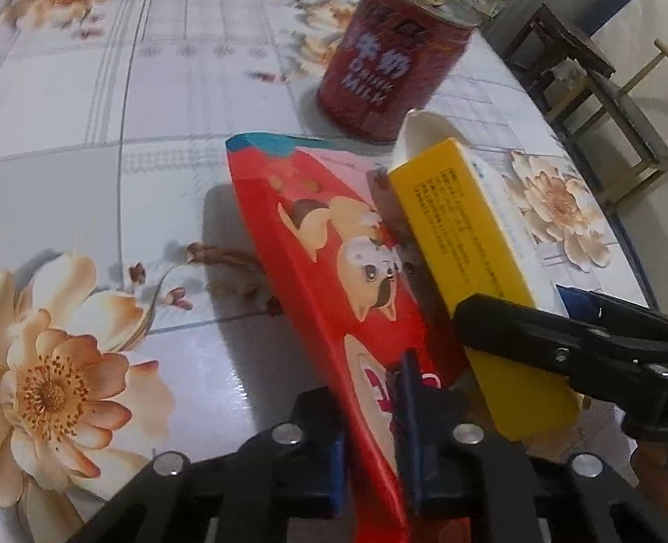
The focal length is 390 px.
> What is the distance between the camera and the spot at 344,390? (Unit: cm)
roughly 9.2 centimetres
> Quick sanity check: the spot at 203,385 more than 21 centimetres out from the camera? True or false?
false
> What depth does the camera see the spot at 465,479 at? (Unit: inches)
roughly 2.6 inches
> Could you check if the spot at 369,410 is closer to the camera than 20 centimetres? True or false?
true
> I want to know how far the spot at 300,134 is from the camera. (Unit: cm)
roughly 20.7 centimetres
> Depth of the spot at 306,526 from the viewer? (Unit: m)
roughly 0.115 metres
